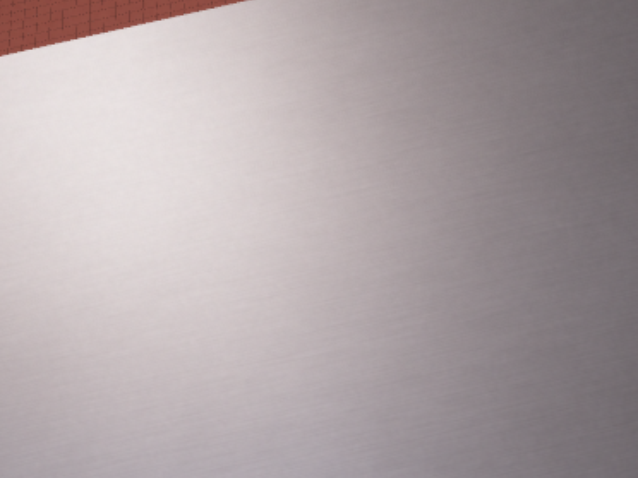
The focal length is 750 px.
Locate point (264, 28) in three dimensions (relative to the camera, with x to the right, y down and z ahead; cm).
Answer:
(-3.4, -13.3, 47.5)

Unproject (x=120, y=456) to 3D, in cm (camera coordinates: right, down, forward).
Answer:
(-8.8, 9.7, 33.7)

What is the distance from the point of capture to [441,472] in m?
0.313

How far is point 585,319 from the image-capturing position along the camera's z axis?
1.116 feet

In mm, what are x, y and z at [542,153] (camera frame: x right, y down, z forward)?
(118, -45, 393)

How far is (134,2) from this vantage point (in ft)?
5.303

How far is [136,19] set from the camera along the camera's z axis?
1585mm

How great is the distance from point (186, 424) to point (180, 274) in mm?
79

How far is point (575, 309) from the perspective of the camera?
34.4cm

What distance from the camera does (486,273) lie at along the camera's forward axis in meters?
0.360

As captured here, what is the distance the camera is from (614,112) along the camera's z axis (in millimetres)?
401

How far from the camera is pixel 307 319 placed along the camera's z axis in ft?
1.183

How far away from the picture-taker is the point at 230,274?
1.247 ft
